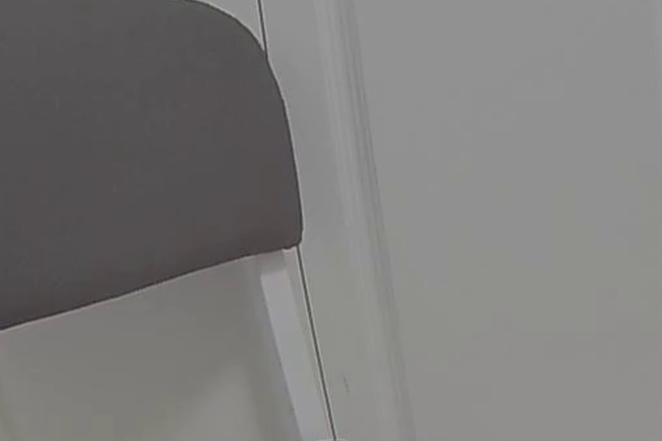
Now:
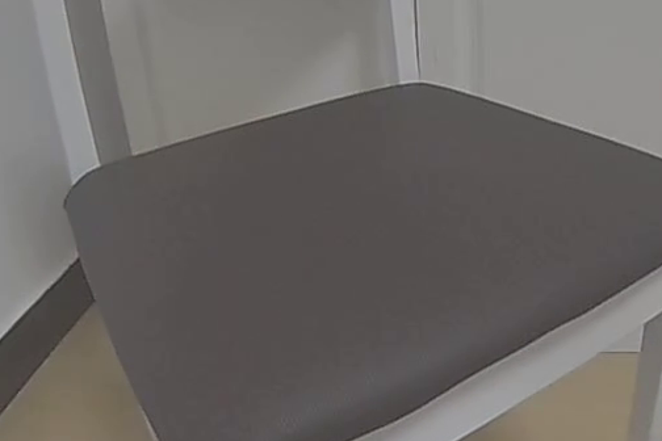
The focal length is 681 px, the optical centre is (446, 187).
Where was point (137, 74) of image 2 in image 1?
out of view
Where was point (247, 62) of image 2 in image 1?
[117, 404]
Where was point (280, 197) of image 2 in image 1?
out of view
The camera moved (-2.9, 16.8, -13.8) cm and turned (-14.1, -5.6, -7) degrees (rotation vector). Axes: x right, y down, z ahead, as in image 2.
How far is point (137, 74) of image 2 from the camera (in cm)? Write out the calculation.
Same point in image 1: out of view, so can't triangulate
Estimated depth: about 81.5 cm
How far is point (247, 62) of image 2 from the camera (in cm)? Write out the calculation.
Same point in image 1: (117, 404)
Lens distortion: too large to triangulate
Estimated depth: about 79.7 cm
